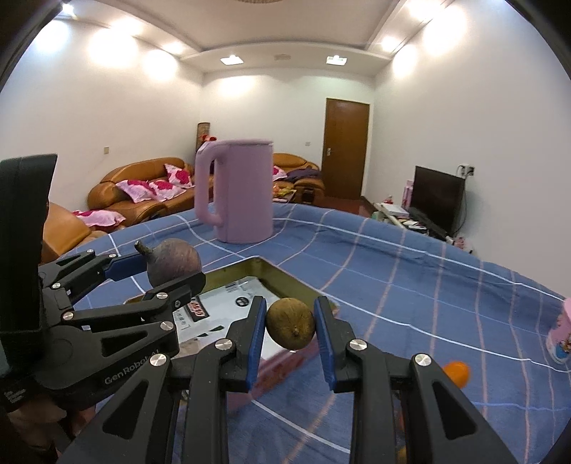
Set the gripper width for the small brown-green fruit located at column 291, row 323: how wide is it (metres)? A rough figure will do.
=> 0.03 m
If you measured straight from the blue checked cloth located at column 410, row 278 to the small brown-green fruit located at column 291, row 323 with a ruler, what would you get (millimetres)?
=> 317 mm
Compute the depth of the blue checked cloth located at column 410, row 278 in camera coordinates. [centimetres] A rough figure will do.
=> 34 cm
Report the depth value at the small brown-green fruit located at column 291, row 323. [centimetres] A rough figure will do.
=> 10 cm
